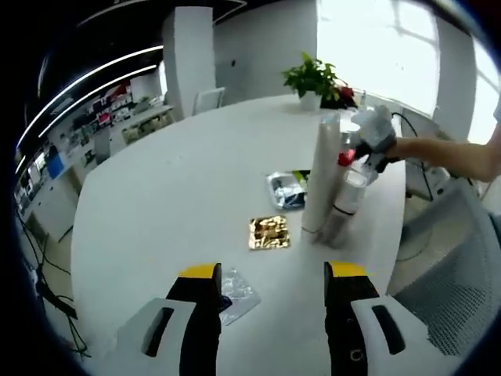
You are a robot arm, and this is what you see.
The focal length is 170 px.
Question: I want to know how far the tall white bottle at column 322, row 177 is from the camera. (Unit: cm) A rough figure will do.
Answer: 16

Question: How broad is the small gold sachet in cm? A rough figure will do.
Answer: 6

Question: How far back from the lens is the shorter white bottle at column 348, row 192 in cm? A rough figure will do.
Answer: 16

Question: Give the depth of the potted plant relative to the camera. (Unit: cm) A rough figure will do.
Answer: 78

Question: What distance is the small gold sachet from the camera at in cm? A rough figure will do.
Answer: 26

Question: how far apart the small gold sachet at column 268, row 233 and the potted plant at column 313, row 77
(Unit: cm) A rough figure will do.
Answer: 94

